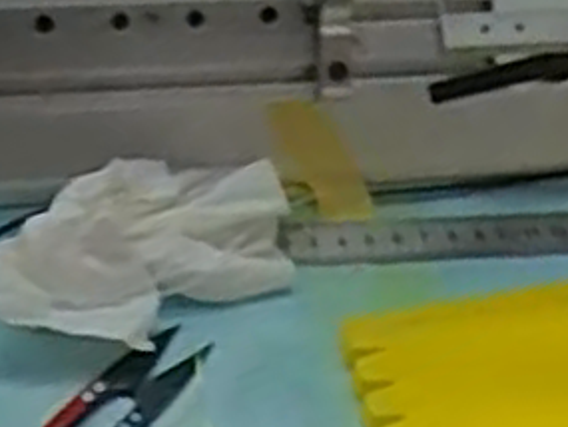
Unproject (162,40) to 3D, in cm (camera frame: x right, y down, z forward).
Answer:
(-4.2, -5.9, 46.5)

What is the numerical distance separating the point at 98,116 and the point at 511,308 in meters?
0.16

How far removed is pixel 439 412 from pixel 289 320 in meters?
0.07

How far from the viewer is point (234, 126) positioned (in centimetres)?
48.3

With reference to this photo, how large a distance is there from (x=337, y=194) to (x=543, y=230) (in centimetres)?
7.8

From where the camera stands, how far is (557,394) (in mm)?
437

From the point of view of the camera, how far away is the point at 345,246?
0.49 m

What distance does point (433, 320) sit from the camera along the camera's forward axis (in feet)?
1.49

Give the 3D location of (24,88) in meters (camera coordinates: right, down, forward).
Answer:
(-0.089, -0.043, 0.463)

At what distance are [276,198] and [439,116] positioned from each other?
0.248 feet

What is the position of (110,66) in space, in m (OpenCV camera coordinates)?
(-0.059, -0.050, 0.463)

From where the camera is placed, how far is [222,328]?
0.46 m

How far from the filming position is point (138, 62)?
46.5 centimetres

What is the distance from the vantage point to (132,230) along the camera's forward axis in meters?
0.46

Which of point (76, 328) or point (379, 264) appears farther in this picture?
point (379, 264)

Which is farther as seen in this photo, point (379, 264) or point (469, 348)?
point (379, 264)

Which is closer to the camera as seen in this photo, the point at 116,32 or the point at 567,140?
the point at 116,32

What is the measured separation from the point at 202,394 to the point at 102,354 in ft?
0.11

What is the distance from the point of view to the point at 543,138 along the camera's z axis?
0.51m

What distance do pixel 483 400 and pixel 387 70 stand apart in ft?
0.41

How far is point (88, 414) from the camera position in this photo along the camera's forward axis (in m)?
0.43
